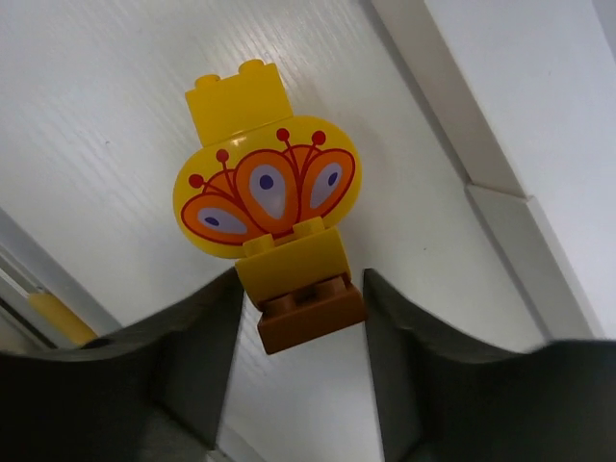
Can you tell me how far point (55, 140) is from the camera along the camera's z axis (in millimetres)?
148

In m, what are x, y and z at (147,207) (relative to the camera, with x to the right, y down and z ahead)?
(-0.071, -0.009, 0.159)

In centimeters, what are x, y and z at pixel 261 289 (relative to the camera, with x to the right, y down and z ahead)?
(-1.8, 1.9, 12.0)

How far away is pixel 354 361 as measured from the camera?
0.19 m

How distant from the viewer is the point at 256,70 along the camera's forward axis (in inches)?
4.75

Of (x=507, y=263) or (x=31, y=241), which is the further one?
(x=507, y=263)

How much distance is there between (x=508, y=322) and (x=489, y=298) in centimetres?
2.0

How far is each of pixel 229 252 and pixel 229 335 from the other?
2.9 centimetres

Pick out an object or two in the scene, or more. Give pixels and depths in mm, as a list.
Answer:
- orange brick (308,318): 119 mm
- tray wall (452,106): 160 mm

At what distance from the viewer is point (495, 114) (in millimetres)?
164

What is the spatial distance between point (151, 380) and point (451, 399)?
5.4 centimetres

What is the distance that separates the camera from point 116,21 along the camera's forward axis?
140mm

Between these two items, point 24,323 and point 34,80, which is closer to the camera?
point 34,80

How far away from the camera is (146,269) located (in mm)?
166

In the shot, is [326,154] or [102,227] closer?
[326,154]

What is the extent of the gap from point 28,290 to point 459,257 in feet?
0.65

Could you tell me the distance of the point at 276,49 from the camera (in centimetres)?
14.9

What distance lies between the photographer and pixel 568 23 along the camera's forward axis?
0.516 ft
